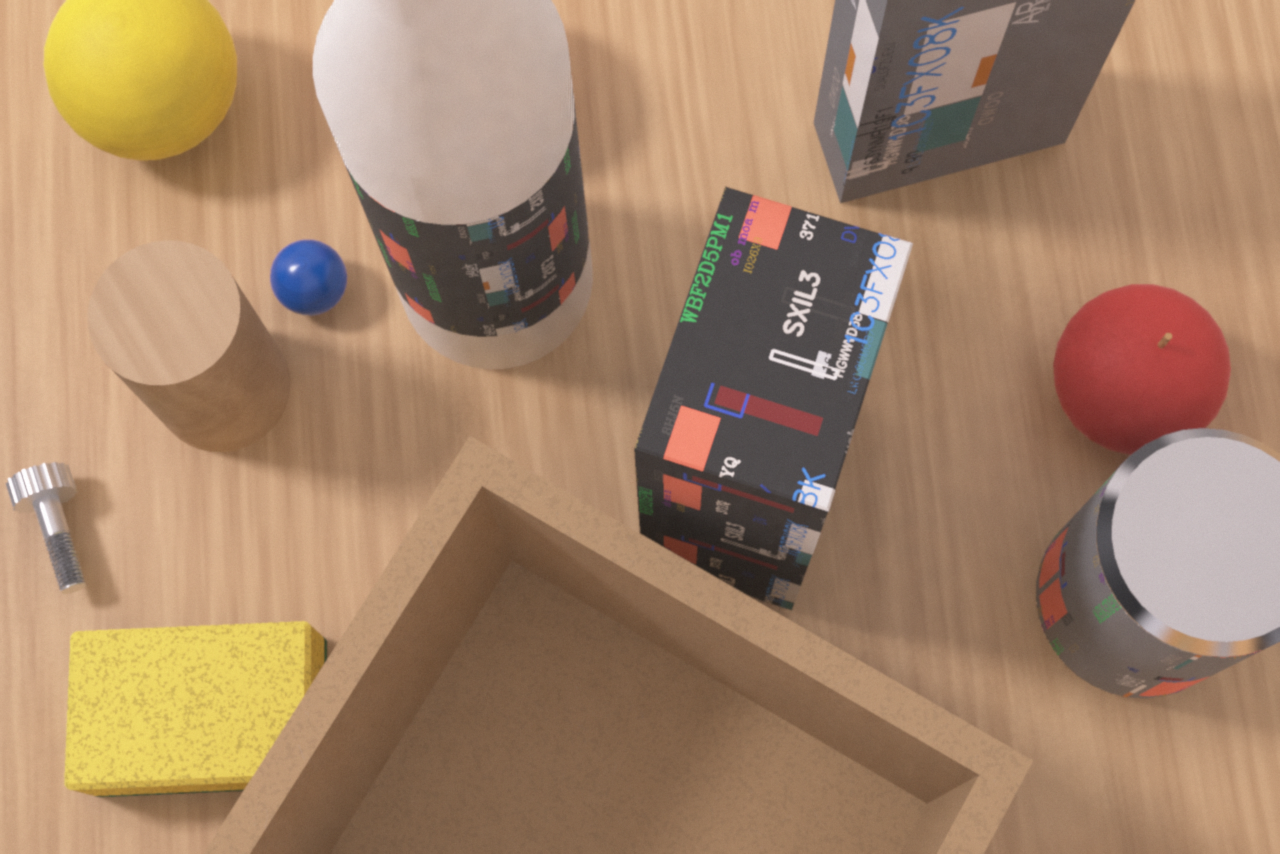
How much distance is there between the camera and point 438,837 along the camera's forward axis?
0.672m

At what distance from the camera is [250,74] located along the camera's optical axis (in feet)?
2.486

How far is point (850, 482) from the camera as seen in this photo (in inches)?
27.88

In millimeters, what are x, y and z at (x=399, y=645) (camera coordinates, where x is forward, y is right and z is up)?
(597, -77, -70)

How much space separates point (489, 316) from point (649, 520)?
3.82 inches

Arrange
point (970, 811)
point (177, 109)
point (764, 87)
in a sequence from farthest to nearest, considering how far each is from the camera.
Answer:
point (764, 87), point (177, 109), point (970, 811)

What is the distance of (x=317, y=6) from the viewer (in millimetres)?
765

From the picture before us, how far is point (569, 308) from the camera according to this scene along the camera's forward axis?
2.297 ft

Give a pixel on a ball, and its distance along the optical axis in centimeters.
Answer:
(141,73), 68.6 centimeters

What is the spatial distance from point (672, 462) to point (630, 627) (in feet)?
0.516

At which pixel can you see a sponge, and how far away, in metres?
(182,704), 0.653 metres

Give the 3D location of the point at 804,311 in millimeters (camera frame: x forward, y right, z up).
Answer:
(552, 49, 34)

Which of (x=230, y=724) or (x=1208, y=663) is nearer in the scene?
(x=1208, y=663)

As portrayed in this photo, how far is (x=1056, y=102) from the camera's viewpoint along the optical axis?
0.700m

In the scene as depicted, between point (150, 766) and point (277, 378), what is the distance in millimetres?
149

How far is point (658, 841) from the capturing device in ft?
2.200

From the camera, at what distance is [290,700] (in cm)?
65.3

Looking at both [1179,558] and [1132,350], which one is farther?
[1132,350]

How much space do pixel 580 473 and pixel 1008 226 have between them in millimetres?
195
